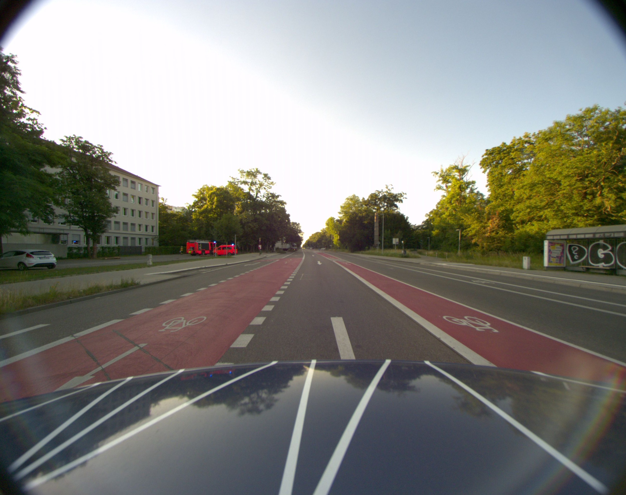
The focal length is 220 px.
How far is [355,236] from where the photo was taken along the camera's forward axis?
6445 cm

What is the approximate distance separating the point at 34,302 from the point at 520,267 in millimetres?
26821

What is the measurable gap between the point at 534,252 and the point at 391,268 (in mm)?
17826

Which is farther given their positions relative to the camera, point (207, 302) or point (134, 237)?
point (134, 237)

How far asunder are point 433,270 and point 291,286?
1288 centimetres

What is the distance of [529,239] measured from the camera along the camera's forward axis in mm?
24959

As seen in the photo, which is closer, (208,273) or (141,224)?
(208,273)

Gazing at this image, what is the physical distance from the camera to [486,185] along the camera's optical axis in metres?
40.7

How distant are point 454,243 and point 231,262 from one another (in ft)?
119

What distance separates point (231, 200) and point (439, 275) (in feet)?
186

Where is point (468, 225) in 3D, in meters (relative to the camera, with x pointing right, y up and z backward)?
(23.90, 3.79, -33.99)

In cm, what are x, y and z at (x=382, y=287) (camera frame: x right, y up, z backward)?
(282, -156, -907)

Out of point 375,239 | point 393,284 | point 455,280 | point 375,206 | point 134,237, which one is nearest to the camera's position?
point 393,284

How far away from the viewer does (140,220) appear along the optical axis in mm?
51931

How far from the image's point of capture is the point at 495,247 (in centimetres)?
2999

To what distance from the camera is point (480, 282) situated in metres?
11.2

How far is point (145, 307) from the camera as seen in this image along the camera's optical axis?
6.69 metres

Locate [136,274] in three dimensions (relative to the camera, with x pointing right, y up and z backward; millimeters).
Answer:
(-11004, -1499, -13589)

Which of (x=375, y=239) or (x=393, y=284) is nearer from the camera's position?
(x=393, y=284)

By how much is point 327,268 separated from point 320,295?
31.3 feet

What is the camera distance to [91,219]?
101ft

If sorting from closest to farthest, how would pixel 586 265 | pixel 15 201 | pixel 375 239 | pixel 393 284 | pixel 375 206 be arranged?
pixel 393 284, pixel 15 201, pixel 586 265, pixel 375 239, pixel 375 206

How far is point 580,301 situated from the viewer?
7381 millimetres
